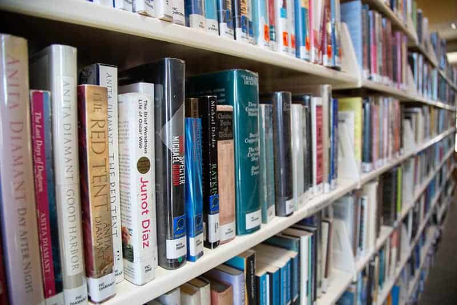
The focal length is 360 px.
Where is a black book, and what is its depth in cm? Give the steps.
Pixel: (167, 154)
Endpoints: (160, 59), (175, 267)
Span in the image = sqrt((175 - 160)^2 + (267 - 59)^2) = 209 px
True span ≈ 23.7 cm
Distance = focal length * true span / span in the image = 360 * 23.7 / 209 = 40.8 cm
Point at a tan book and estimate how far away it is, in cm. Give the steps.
Pixel: (95, 191)
Endpoints: (91, 84), (101, 301)
Span in the image = sqrt((101 - 91)^2 + (301 - 84)^2) = 217 px
True span ≈ 21.2 cm
Distance = focal length * true span / span in the image = 360 * 21.2 / 217 = 35.2 cm
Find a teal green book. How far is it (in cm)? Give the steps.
Pixel: (244, 135)
Endpoints: (225, 70), (255, 230)
Span in the image = sqrt((255 - 225)^2 + (230 - 70)^2) = 163 px
True span ≈ 22.9 cm
Distance = focal length * true span / span in the image = 360 * 22.9 / 163 = 50.6 cm
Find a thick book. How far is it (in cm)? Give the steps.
Pixel: (66, 159)
Endpoints: (55, 44), (77, 301)
Span in the image = sqrt((77 - 55)^2 + (301 - 44)^2) = 258 px
True span ≈ 23.8 cm
Distance = focal length * true span / span in the image = 360 * 23.8 / 258 = 33.2 cm
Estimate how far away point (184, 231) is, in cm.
42.4
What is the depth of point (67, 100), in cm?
32.8
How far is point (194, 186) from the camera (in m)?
0.432
